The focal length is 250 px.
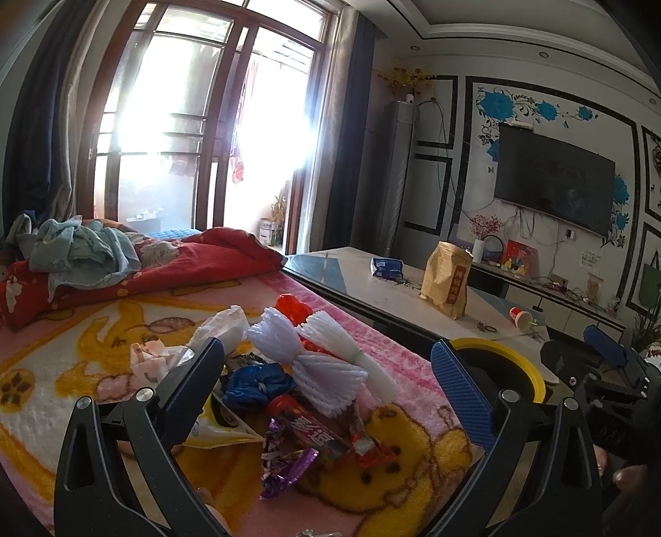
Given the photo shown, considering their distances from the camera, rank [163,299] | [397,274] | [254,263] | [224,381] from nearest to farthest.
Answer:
1. [224,381]
2. [163,299]
3. [254,263]
4. [397,274]

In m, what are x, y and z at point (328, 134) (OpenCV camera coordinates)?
(-0.009, -1.078, 1.801)

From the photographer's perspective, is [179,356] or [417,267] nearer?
[179,356]

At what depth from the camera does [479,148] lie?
1.929 metres

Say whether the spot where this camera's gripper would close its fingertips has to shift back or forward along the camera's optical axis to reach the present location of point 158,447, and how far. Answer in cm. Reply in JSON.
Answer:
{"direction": "back", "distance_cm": 9.1}

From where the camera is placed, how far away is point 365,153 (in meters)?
2.221

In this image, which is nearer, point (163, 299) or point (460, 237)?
point (163, 299)

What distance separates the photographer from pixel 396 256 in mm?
2627

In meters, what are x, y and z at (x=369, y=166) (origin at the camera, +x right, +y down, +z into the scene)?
(0.390, -1.006, 2.275)

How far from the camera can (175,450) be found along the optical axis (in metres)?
0.161

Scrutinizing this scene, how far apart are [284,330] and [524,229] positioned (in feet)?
7.851

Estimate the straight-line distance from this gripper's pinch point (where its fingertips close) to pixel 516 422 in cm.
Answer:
9.9

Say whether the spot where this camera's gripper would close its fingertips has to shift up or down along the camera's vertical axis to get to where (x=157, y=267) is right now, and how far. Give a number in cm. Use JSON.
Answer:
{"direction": "up", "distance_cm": 4.2}

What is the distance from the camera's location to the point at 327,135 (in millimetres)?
1801

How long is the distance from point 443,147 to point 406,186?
589 mm

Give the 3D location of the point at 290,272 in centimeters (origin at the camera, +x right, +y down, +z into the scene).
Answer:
(-17.2, 0.2, 112.4)

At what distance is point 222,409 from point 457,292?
33.09 inches

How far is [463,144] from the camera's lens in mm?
2033

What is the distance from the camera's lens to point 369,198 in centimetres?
237.2

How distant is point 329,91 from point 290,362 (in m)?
2.145

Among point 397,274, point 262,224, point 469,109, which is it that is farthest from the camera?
point 262,224

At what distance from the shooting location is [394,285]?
1109 mm

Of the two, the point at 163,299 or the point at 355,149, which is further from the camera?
the point at 355,149

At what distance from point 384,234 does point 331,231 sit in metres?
0.583

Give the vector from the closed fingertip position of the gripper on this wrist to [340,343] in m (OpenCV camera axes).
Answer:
(0.013, 0.046, 0.148)

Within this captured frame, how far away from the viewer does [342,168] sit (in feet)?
6.609

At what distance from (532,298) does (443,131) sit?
181.5 centimetres
